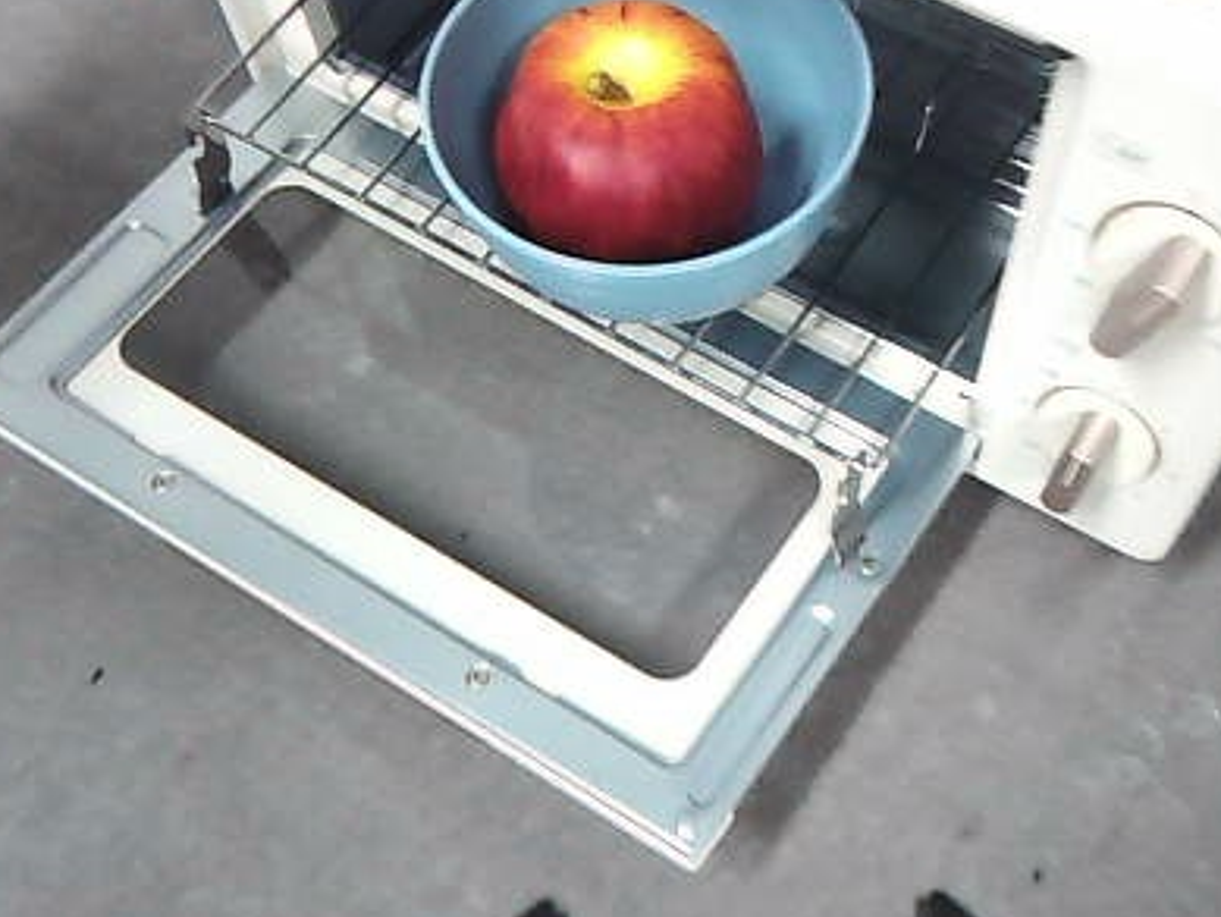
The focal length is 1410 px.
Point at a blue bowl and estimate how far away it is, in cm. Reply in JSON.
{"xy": [786, 26], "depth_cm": 39.5}
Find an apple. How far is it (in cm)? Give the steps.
Position in the image: (626, 120)
Endpoints: (497, 130), (758, 130)
Apparent size = 758 - 497 = 261 px
True size: about 6.9 cm
Distance from the camera = focal length * true size / apparent size = 1410 * 6.9 / 261 = 37.3 cm
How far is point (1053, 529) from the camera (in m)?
0.47
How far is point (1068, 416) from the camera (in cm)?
39.4
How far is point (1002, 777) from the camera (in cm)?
43.8
